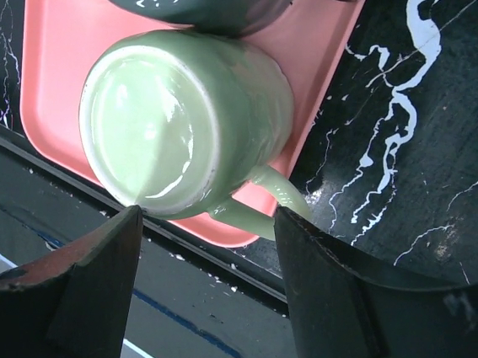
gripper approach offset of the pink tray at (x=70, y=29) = 16 centimetres
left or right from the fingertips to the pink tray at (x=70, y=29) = left
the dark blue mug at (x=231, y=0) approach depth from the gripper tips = 5 centimetres
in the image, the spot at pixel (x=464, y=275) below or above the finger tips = below
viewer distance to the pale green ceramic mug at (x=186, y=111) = 12 centimetres
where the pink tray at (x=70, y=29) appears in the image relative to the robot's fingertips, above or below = above
